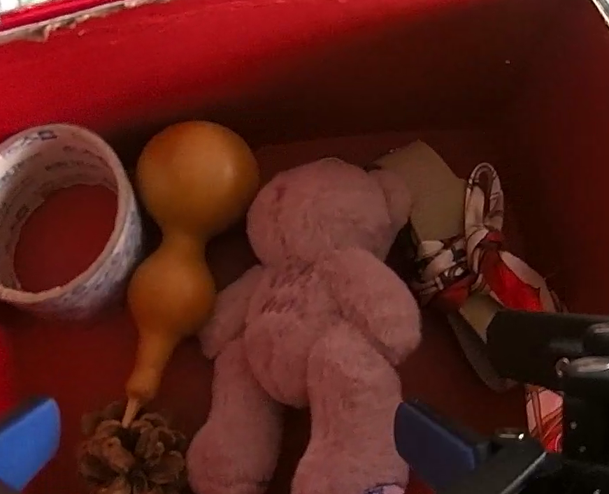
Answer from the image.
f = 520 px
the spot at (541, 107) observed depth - 24.9 cm
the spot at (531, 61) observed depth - 24.4 cm
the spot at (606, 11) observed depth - 32.8 cm
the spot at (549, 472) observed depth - 8.4 cm
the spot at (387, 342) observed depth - 19.0 cm
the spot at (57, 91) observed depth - 19.4 cm
